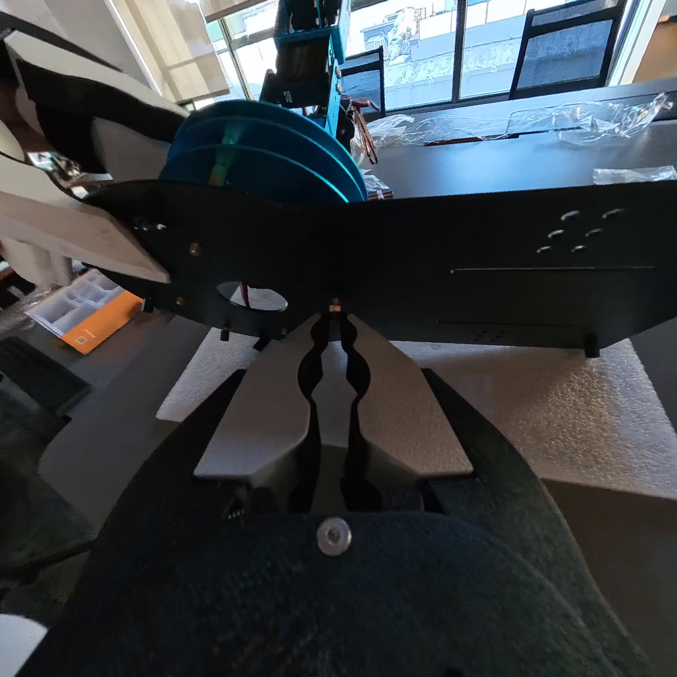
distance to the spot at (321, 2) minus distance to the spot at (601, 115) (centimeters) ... -13.9
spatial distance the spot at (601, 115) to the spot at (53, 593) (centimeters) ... 208.4
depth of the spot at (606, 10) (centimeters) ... 145.7
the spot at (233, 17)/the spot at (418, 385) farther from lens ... spot at (233, 17)
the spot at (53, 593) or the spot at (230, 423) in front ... spot at (230, 423)
